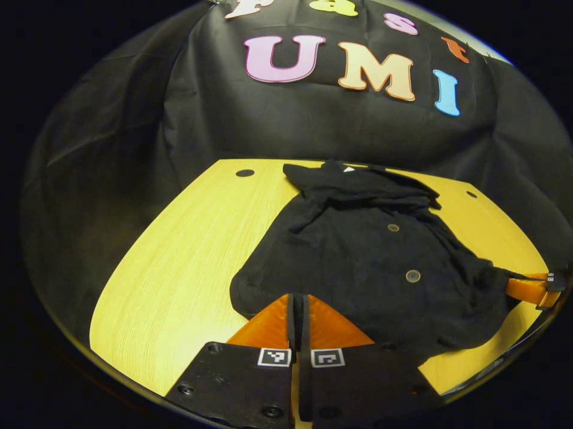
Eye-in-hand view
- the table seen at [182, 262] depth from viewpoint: 9 inches
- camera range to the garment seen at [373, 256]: 9 inches
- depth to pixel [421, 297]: 7 inches
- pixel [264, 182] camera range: 18 inches
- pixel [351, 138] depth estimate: 24 inches
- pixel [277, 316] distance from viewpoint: 4 inches
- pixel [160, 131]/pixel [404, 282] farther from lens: Pixel [160, 131]
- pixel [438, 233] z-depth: 10 inches
